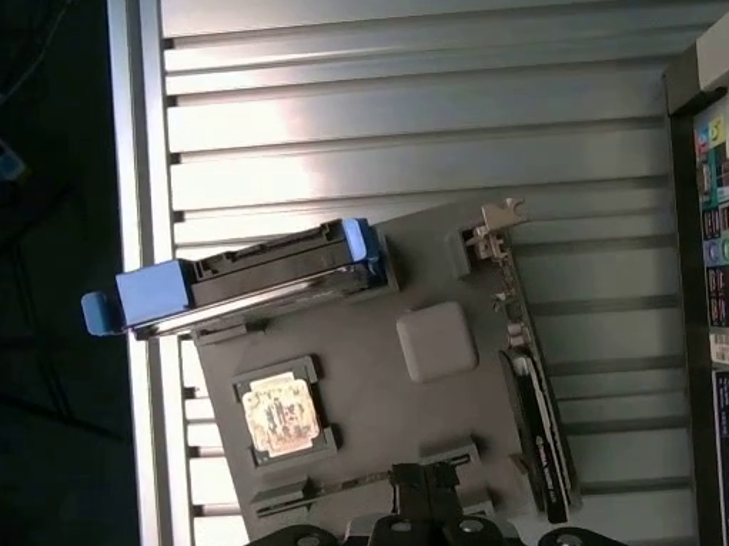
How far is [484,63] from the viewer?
0.376 meters

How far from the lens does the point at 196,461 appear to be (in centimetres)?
37.6

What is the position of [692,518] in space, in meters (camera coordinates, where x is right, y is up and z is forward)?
(0.212, -0.158, 0.345)

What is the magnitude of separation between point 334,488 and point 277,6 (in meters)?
0.323

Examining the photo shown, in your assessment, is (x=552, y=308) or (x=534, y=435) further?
(x=552, y=308)

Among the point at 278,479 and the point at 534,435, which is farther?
the point at 278,479

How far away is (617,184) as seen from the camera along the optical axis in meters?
0.364

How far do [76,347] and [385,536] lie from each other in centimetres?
128.9

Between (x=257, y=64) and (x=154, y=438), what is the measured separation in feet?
0.859

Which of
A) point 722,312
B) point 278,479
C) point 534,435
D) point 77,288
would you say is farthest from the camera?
point 77,288

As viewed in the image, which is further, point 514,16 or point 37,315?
point 37,315

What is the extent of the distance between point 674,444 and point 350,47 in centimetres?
33.8

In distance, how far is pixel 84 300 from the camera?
0.216 meters

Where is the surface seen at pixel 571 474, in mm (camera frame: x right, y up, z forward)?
(118, -115, 311)

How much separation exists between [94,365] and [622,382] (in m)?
1.145

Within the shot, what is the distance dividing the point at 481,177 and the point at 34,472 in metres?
1.261

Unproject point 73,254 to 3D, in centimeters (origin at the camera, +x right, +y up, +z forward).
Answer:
(-62.9, 4.0, 123.5)

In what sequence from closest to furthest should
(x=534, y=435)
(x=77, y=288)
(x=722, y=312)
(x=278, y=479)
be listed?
(x=534, y=435)
(x=722, y=312)
(x=278, y=479)
(x=77, y=288)

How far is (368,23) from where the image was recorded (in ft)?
1.257

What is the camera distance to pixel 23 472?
1220mm

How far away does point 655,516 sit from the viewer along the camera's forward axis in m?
0.347

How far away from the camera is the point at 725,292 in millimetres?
319

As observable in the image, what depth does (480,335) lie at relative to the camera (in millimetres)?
358
